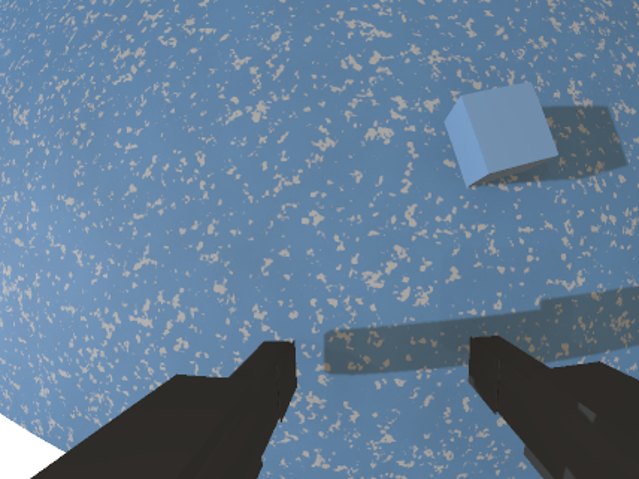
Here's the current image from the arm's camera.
Operator: Which way is the cube at pixel (499, 133) from the fingertips, left or right, and how far? A rough figure will do.
Robot: Right: 43 mm.
Operator: What's the left-right and up-down distance between where the gripper is pointing and the spot at pixel (48, 420)? A rough figure will do.
Robot: Left: 203 mm, down: 57 mm.
Operator: Sideways move to line up with the spot at pixel (54, 129), please. A rough figure will do.
Robot: Left: 188 mm.
